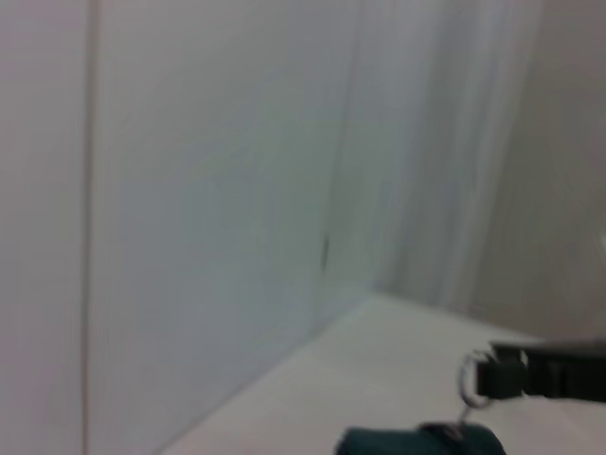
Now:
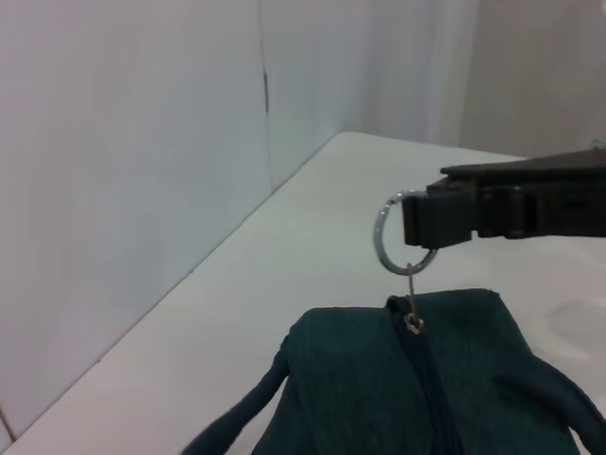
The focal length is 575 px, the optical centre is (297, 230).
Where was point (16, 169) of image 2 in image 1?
[164, 284]
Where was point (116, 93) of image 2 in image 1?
[236, 243]
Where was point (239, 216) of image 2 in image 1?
[286, 361]
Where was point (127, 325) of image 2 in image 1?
[188, 436]
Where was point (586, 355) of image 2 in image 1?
out of view
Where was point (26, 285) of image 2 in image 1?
[139, 377]
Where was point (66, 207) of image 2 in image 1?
[182, 321]
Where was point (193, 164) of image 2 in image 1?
[267, 307]
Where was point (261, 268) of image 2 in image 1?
[303, 409]
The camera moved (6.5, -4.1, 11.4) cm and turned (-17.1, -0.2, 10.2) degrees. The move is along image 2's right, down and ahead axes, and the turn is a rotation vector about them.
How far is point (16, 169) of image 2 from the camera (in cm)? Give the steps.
In image 1: (164, 284)
Lens distortion: small
Without the rotation = (164, 284) rotated by (17.1, 0.2, -10.2) degrees = (161, 135)
Parallax in x = 161 - 16 = 145 px
Pixels from centre = 161 - 297 = -136 px
Depth = (focal length * move right - pixels from centre * move ahead) / parallax = (575 * 6.5 - (-136) * 11.4) / 145 = (3737.5 - (-1550.4)) / 145 = 5287.9 / 145 = 36.5 cm
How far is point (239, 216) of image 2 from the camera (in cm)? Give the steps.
In image 1: (286, 361)
Lens distortion: small
Without the rotation = (286, 361) rotated by (17.1, 0.2, -10.2) degrees = (296, 188)
Parallax in x = 296 - 239 = 57 px
Pixels from centre = 296 - 297 = -1 px
Depth = (focal length * move right - pixels from centre * move ahead) / parallax = (575 * 6.5 - (-1) * 11.4) / 57 = (3737.5 - (-11.4)) / 57 = 3748.9 / 57 = 65.8 cm
